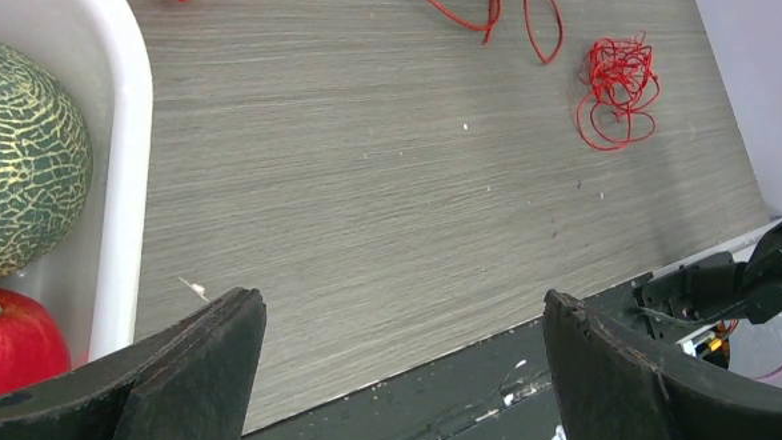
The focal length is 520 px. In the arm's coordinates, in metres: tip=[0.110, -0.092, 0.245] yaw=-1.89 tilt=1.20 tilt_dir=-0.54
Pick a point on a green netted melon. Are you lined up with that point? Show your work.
Green netted melon: at (37, 136)
Where the gripper would land if it went straight down: (231, 344)
Error right in the image ~ -0.109 m
Error up in the image ~ 0.079 m
Image right, in the arm's axes = (cos(yaw), sin(yaw)) = (cos(-1.89), sin(-1.89)) = (-0.314, -0.949)
Image up, in the arm's axes = (-sin(yaw), cos(yaw)) = (0.949, -0.314)
Move = error right * image right + error up * image up = -0.109 * (-0.314, -0.949) + 0.079 * (0.949, -0.314) = (0.109, 0.079) m
New position = tip + move = (0.110, -0.092) + (0.109, 0.079) = (0.219, -0.013) m
Length of the move = sqrt(0.109**2 + 0.079**2) = 0.135 m
Lined up (within 0.02 m)? 0.135 >= 0.02, so no
